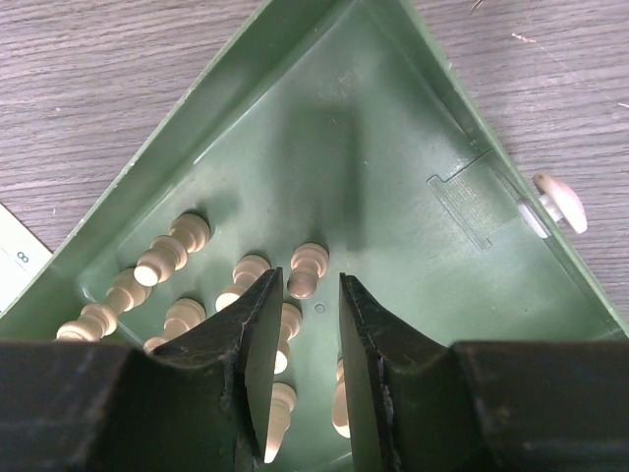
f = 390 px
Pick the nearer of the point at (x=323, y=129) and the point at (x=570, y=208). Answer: The point at (x=570, y=208)
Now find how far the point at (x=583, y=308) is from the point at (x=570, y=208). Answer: 0.081m
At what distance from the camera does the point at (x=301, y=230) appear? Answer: 0.166m
